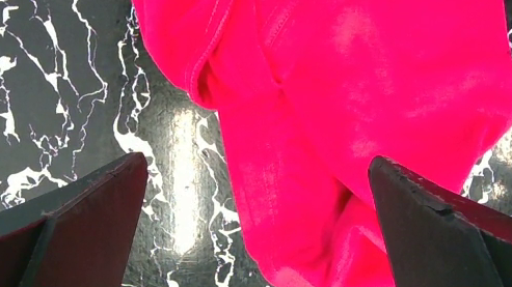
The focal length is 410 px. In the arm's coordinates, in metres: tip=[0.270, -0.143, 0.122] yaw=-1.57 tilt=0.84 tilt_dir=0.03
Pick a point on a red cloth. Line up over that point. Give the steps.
Red cloth: pixel (350, 54)
Where the gripper would land: (263, 143)
Offset right in the image ≈ 0.049 m
Offset up in the image ≈ 0.054 m
Image right, in the arm's axes = (cos(yaw), sin(yaw)) = (cos(-1.57), sin(-1.57)) = (0.001, -1.000)
Image up, in the arm's axes = (-sin(yaw), cos(yaw)) = (1.000, 0.001)
Move = offset right * image right + offset up * image up = 0.049 * (0.001, -1.000) + 0.054 * (1.000, 0.001) = (0.054, -0.049) m
Target = tip + move = (0.270, -0.143) + (0.054, -0.049) = (0.324, -0.192) m
Distance to move = sqrt(0.054^2 + (-0.049)^2) = 0.073 m
Lined up before the move (within 0.02 m)? 0.073 >= 0.02, so no
